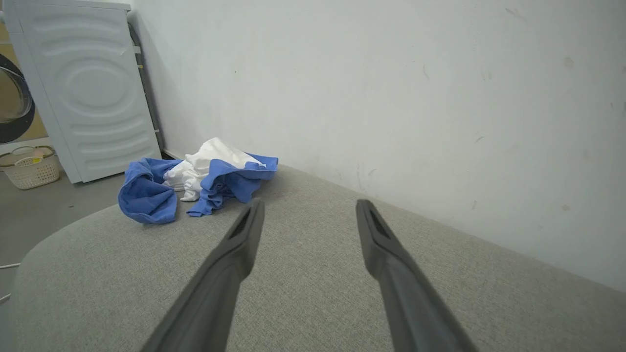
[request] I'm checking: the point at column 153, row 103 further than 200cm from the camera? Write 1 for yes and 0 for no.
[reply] 0
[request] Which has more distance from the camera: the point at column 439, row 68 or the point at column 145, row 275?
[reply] the point at column 439, row 68
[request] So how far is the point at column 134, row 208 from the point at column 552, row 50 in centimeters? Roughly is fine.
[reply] approximately 65cm
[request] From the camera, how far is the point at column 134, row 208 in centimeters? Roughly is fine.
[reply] approximately 37cm
